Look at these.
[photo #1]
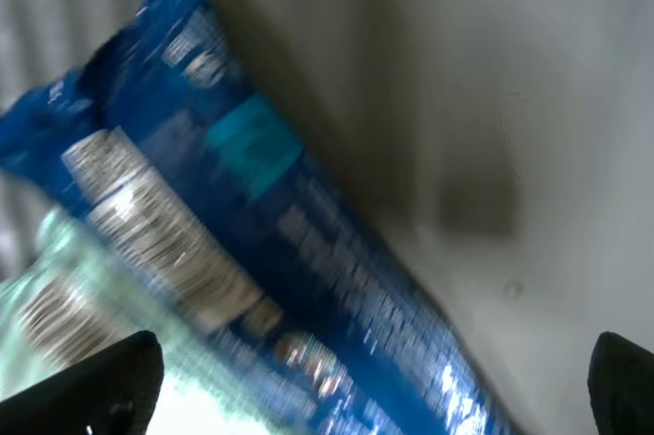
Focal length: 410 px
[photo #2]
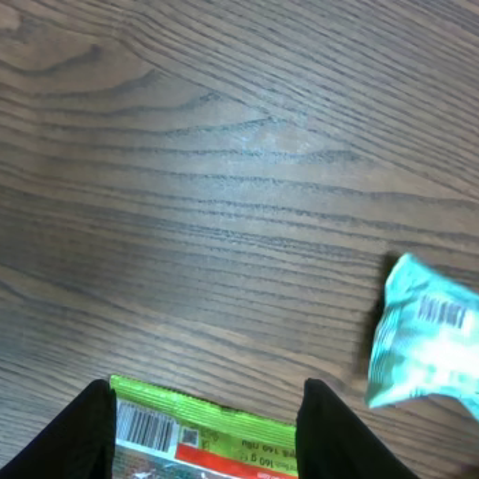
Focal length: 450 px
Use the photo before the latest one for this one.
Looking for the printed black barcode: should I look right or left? left
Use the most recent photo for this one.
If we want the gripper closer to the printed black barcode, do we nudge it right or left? left
